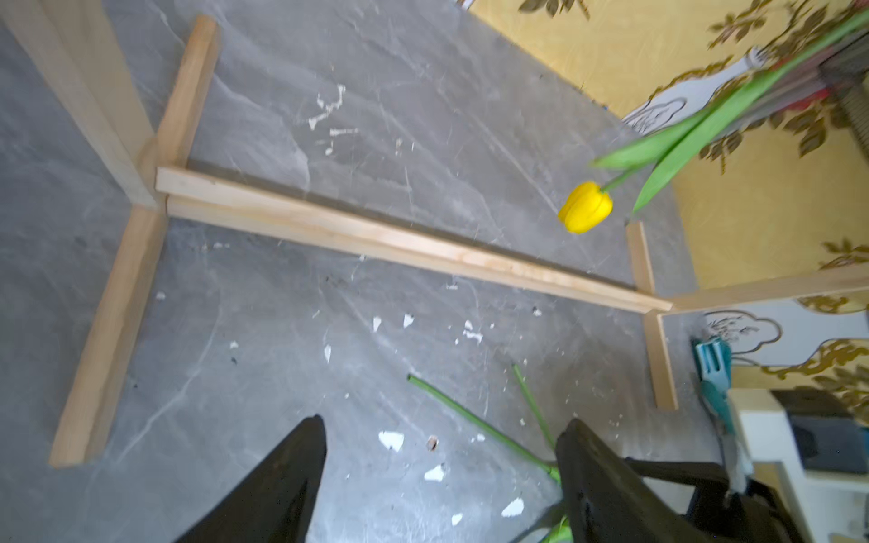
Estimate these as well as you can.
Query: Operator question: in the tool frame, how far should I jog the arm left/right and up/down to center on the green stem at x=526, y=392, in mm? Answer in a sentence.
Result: Aligning the claw with the green stem at x=526, y=392 in the gripper's frame takes 94 millimeters to the right and 169 millimeters down.
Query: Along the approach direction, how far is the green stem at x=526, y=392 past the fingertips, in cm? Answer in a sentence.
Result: Measured along the approach axis, the fingertips are short of the green stem at x=526, y=392 by 16.3 centimeters.
